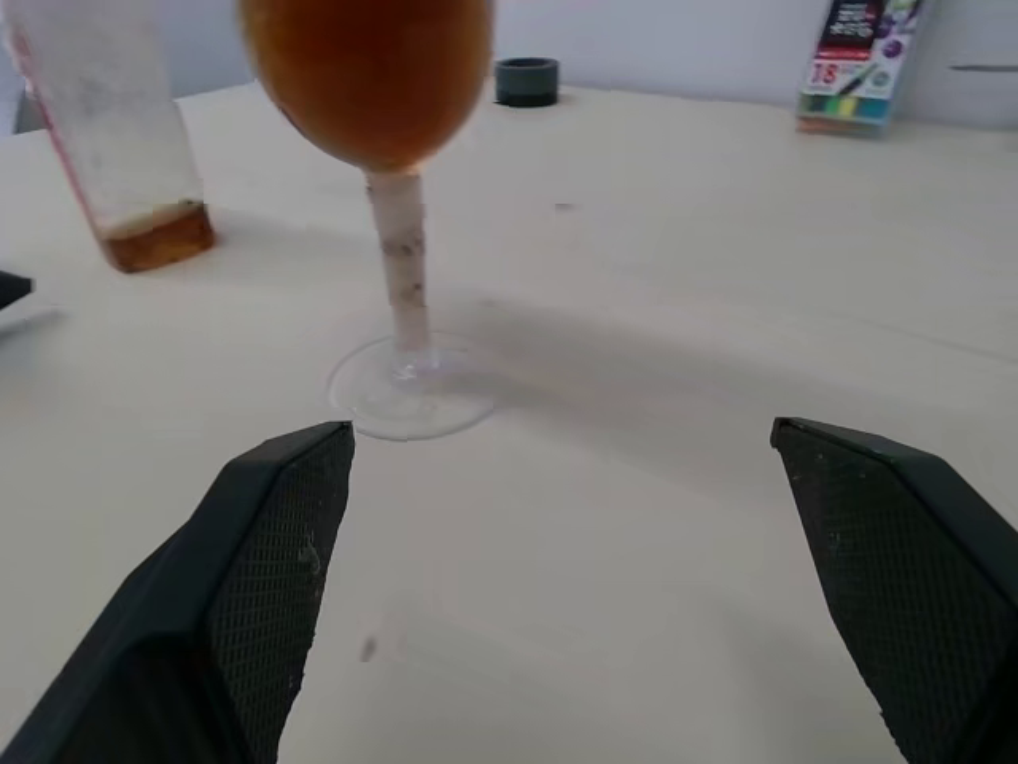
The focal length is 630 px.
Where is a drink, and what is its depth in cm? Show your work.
Location: (376, 78)
Edge pixels: (264, 85), (481, 85)
Span in the image = 481 − 264 = 217 px
Actual span ≈ 6.1 cm
Distance = focal length × actual span / span in the image = 630 × 6.1 / 217 = 17.7 cm
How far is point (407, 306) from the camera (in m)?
0.229
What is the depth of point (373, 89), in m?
0.163
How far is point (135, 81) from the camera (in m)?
0.305
